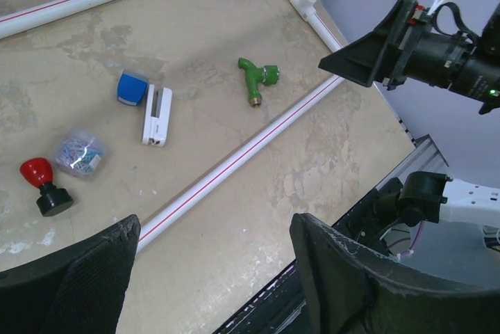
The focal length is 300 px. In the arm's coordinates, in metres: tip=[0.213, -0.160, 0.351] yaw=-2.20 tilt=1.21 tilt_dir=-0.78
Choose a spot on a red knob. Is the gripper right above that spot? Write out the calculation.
Red knob: pixel (35, 168)
Where the gripper would land: (146, 258)
Error right in the image ≈ -0.159 m
Error up in the image ≈ 0.106 m
Image right, in the arm's axes = (cos(yaw), sin(yaw)) = (cos(-2.20), sin(-2.20)) = (-0.589, -0.808)
Image up, in the arm's axes = (-sin(yaw), cos(yaw)) = (0.808, -0.589)
Move = error right × image right + error up × image up = -0.159 × (-0.589, -0.808) + 0.106 × (0.808, -0.589) = (0.179, 0.066) m
Goal = tip + move = (0.213, -0.160) + (0.179, 0.066) = (0.392, -0.094) m
Length of the move = √(0.179² + 0.066²) = 0.191 m
Lined up (within 0.02 m)? 0.191 ≥ 0.02, so no
